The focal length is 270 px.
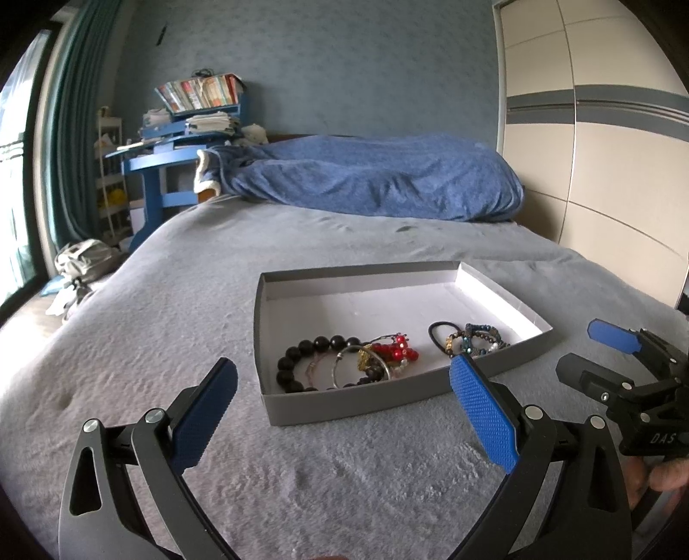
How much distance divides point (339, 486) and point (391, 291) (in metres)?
0.261

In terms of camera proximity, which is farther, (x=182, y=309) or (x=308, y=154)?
(x=308, y=154)

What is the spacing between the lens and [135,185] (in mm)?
1444

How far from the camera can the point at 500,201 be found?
897 millimetres

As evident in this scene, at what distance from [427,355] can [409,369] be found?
0.030m

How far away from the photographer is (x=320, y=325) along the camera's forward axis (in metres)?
0.279

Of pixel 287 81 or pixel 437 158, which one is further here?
pixel 287 81

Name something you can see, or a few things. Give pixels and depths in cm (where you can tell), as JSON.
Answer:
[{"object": "rumpled blue blanket", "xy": [366, 177], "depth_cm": 96.8}, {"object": "wardrobe", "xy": [603, 151]}, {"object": "black hair tie", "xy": [439, 332]}, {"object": "black bead bracelet", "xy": [297, 358]}, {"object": "shallow grey box", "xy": [345, 407], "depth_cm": 16.7}, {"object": "silver bangle", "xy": [360, 366]}]

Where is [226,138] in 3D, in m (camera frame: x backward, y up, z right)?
(-1.129, 0.758, -0.615)

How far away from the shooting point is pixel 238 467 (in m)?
0.129

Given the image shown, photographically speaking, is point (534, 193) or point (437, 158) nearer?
point (437, 158)

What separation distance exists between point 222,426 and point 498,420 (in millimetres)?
173

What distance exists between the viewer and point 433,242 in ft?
2.011

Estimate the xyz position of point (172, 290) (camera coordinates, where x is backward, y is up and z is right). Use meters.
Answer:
(-0.316, -0.008, -0.241)

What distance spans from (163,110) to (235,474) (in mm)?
1995

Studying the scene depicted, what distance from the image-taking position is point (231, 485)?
0.115 m

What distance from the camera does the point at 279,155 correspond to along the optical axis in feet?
3.792

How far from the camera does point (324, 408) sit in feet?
0.529
